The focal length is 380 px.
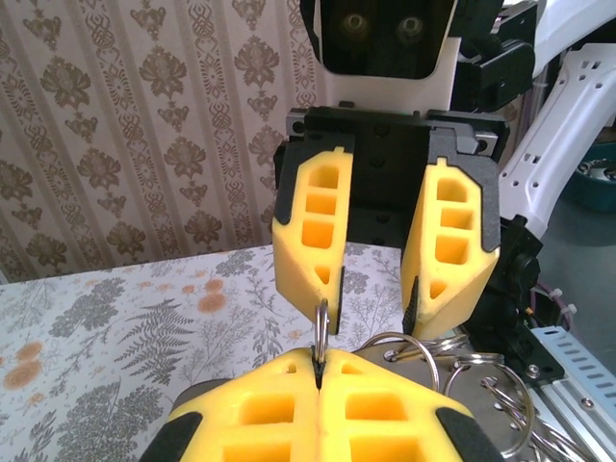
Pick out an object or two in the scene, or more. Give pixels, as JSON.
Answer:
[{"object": "keyring", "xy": [320, 320]}]

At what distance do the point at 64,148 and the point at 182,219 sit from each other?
0.214 meters

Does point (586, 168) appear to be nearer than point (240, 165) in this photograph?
No

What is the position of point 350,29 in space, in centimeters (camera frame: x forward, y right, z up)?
(13.1, 1.4, 7.1)

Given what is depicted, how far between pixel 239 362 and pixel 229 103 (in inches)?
15.30

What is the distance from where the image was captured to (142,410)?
0.401 m

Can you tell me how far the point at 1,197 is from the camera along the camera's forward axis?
61.4cm

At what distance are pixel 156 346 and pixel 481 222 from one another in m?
0.461

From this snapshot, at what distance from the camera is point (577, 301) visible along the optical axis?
1.593 ft

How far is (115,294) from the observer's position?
1.906 feet

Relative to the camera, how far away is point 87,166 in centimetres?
60.8

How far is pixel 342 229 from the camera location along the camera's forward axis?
0.127 m

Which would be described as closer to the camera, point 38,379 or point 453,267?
point 453,267

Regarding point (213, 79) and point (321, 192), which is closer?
point (321, 192)

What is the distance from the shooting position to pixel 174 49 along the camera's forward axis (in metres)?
0.542

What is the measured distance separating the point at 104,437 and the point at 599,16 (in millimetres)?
599

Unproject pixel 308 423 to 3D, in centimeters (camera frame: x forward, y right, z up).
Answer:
(6.1, 0.0, -3.1)

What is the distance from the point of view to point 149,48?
537 millimetres
